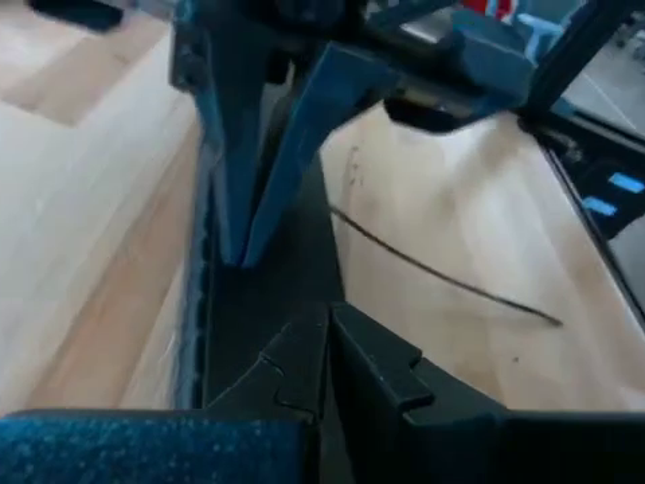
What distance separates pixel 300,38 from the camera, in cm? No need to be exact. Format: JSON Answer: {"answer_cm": 14}
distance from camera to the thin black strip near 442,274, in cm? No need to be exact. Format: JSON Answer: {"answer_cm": 29}
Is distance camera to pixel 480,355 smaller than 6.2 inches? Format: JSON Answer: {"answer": false}
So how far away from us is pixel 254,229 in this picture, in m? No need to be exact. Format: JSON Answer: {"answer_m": 0.15}
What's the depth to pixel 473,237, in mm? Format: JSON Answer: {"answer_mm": 332}
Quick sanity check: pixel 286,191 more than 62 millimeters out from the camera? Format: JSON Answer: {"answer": true}
